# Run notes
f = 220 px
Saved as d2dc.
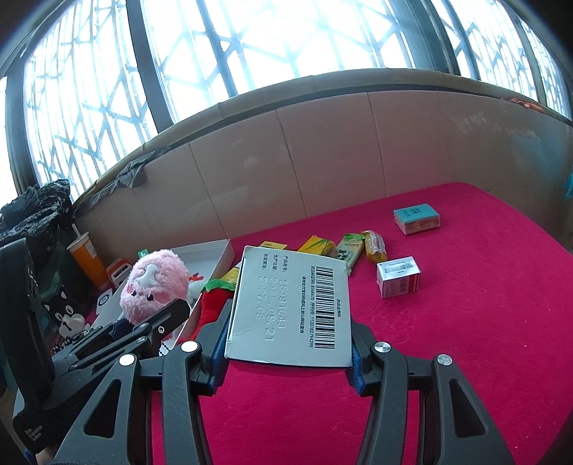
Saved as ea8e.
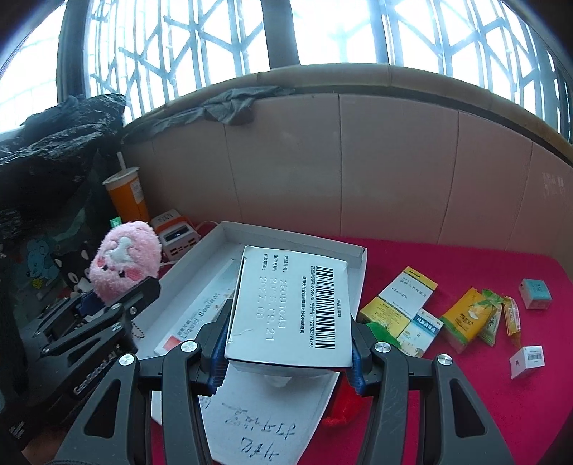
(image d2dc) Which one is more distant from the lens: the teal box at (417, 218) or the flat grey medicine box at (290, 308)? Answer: the teal box
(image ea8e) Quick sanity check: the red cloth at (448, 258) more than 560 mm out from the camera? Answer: no
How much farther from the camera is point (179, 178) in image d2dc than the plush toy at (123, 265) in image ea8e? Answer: 317 mm
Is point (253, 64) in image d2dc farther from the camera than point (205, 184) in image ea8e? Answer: yes
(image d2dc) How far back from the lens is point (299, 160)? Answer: about 435 mm
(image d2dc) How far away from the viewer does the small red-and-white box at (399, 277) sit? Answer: about 229 mm
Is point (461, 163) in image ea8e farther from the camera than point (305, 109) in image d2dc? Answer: no
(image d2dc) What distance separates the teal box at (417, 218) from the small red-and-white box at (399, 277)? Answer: about 150 mm
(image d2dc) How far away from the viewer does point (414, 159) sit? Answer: about 420 mm
